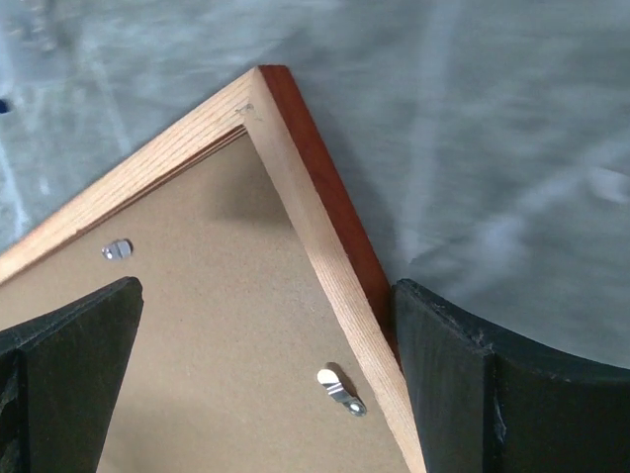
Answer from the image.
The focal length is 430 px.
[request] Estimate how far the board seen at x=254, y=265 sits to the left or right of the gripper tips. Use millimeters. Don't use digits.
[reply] Five millimetres to the left
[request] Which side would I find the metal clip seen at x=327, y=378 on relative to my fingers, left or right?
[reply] Right
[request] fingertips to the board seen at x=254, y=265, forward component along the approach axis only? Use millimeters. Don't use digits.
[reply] Nineteen millimetres
